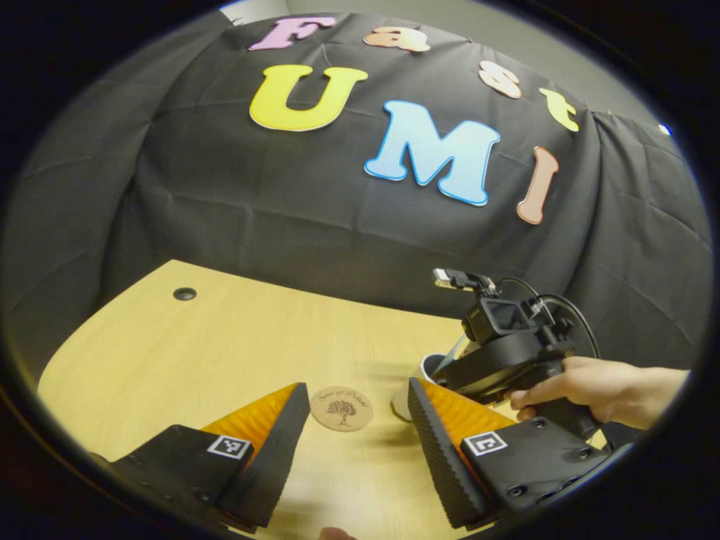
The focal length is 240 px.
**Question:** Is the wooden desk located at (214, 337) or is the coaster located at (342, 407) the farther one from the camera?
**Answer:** The wooden desk.

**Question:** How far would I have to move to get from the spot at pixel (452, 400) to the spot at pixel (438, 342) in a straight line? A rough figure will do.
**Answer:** 23 inches.

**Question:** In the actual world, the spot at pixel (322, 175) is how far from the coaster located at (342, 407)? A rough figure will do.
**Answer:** 27 inches.

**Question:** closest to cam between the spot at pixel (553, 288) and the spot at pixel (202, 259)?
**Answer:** The spot at pixel (202, 259).

